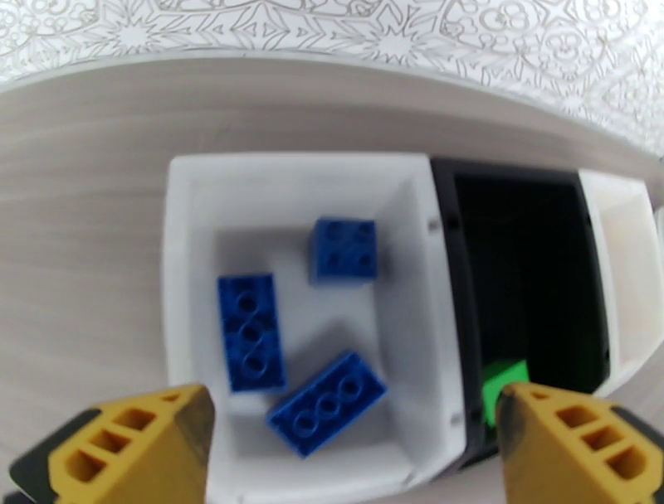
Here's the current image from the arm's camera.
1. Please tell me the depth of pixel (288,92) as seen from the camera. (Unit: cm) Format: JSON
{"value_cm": 24.3}
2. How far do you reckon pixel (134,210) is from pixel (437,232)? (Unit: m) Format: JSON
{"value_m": 0.187}
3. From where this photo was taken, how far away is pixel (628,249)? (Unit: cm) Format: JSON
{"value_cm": 23.8}
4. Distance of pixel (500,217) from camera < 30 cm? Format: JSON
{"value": true}
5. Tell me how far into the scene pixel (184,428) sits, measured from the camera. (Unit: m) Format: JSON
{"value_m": 0.072}
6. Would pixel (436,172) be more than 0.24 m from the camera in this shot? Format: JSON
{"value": false}
